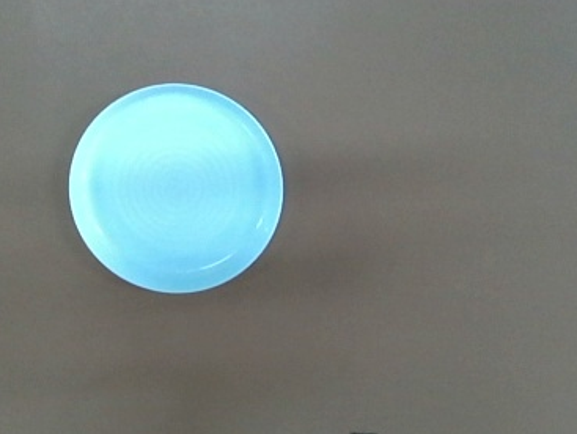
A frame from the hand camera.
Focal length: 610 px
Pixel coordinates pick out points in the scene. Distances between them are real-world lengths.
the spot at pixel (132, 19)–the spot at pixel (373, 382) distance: 40.6 centimeters
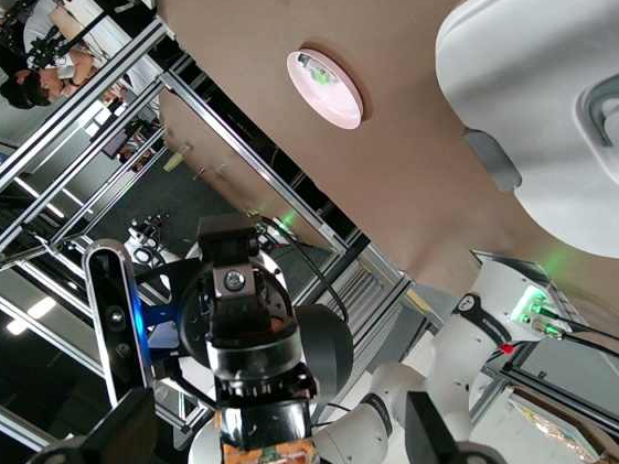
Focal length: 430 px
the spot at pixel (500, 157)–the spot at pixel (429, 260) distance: 92.1 centimeters
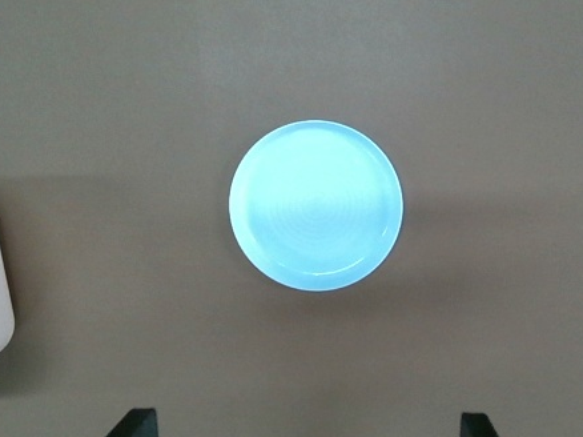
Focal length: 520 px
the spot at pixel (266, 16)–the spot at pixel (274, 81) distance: 6.4 centimeters
